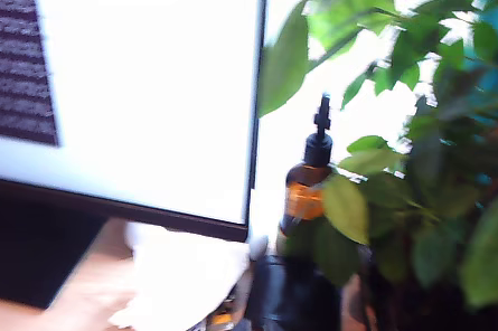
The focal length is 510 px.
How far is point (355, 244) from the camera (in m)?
0.387
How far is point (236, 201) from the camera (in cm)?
40.2
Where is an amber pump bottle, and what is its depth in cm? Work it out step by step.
Position in the image: (302, 208)
Opposite edges: (297, 227), (326, 94)
Apparent span = sqrt((326 - 297)^2 + (227 - 94)^2) = 136 px
Real span ≈ 13.2 cm
Depth = focal length * real span / apparent span = 510 * 13.2 / 136 = 49.5 cm
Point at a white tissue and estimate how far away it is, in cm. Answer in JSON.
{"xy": [186, 271], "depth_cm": 47.9}
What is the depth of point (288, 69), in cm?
34.6
